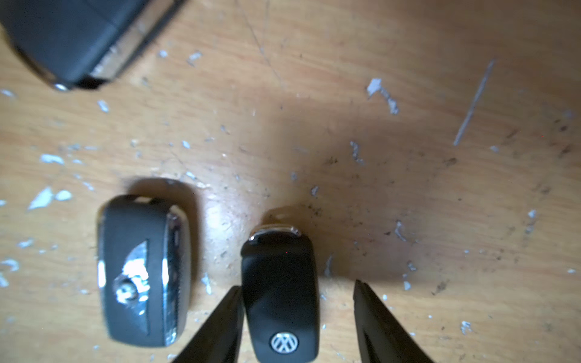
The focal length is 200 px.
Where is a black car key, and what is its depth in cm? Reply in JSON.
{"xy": [279, 270], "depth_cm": 8.4}
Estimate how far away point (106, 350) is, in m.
0.12
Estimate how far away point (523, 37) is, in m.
0.08
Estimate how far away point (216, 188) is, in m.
0.09
